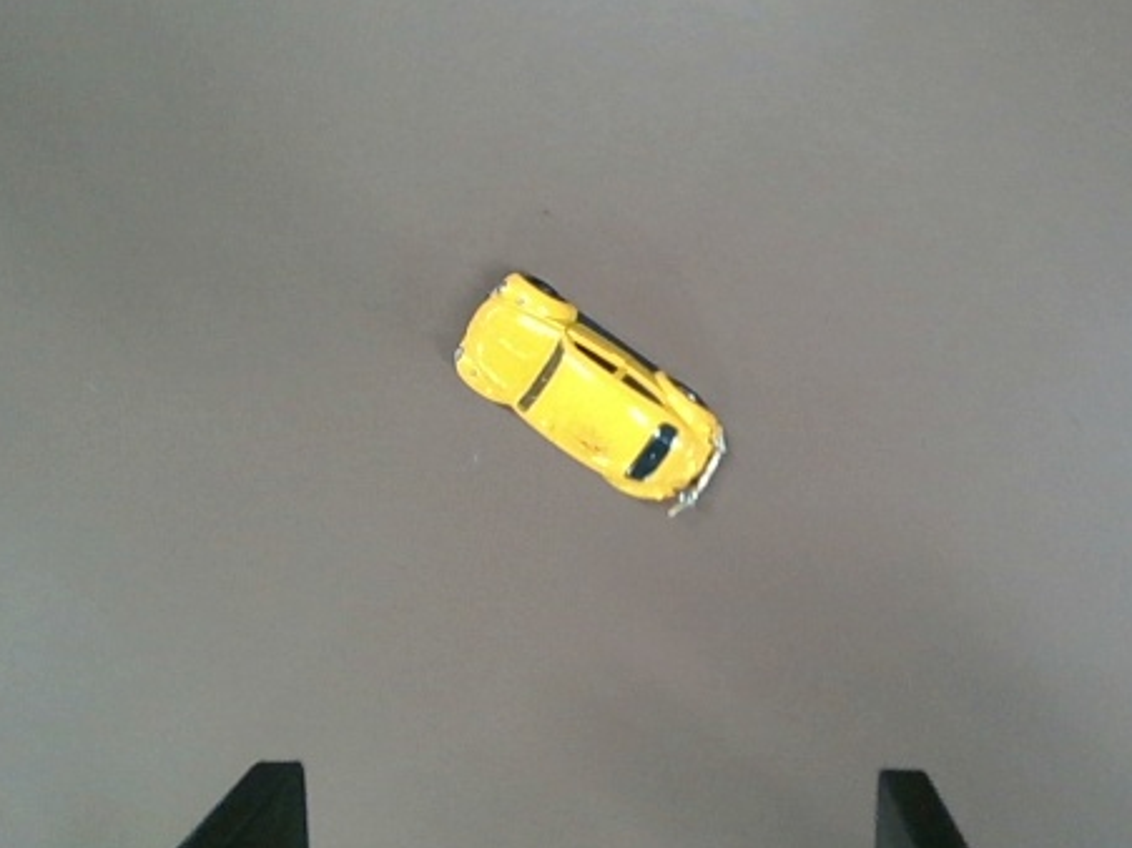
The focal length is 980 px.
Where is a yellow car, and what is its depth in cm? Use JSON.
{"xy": [533, 355], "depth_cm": 35.9}
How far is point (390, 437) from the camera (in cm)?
40.1
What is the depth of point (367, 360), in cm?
39.6
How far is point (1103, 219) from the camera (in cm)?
35.5
